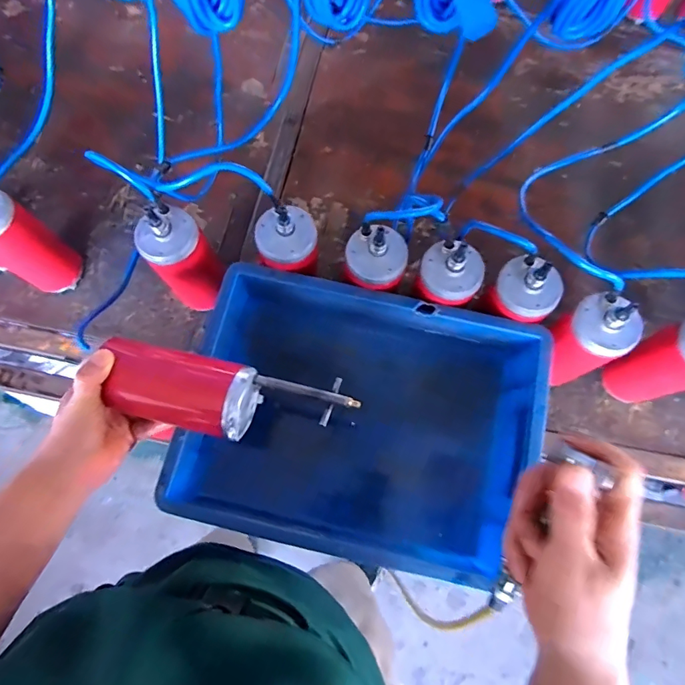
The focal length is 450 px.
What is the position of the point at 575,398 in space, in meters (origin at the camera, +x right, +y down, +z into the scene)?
(0.333, 0.081, 0.643)

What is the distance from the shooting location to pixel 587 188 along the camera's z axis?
0.75 m

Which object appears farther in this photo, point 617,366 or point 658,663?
point 658,663

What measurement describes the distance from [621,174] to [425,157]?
0.38 metres

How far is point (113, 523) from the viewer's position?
1.31 meters

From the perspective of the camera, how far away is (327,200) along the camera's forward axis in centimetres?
73.7

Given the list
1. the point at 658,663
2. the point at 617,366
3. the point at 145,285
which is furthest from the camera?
the point at 658,663

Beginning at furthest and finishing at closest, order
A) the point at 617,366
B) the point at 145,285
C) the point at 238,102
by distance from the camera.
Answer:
the point at 238,102
the point at 145,285
the point at 617,366

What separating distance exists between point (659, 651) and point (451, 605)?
0.60 metres

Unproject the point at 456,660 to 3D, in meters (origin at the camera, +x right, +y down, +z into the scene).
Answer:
(0.303, 0.846, 1.195)

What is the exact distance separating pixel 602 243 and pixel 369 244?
1.429ft

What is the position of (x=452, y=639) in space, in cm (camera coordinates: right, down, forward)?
(30.0, 80.5, 121.8)

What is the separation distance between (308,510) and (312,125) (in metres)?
0.63

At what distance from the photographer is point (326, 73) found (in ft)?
2.63

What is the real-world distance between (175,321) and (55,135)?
425mm

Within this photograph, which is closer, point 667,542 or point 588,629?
point 588,629

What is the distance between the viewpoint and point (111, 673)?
0.881 ft

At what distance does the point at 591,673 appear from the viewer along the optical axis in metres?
0.28

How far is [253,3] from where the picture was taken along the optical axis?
82.5 centimetres

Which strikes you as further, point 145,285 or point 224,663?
point 145,285

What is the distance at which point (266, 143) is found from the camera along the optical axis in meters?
0.77

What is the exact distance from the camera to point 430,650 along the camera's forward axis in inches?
48.23

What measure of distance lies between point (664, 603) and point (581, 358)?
3.911 ft
